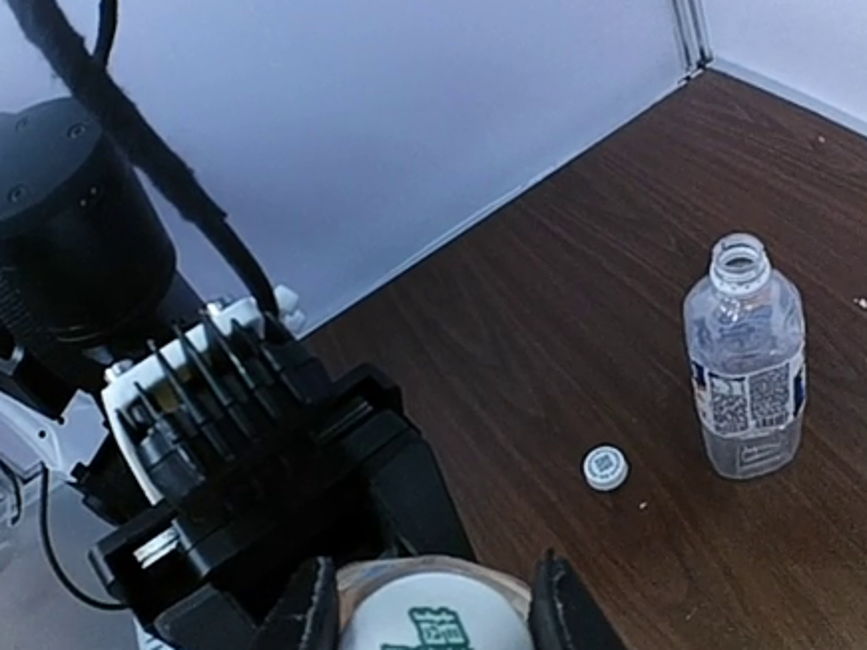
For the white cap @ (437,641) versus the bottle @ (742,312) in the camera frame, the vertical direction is down.
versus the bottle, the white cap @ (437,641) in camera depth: closer
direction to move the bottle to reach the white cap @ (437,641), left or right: left
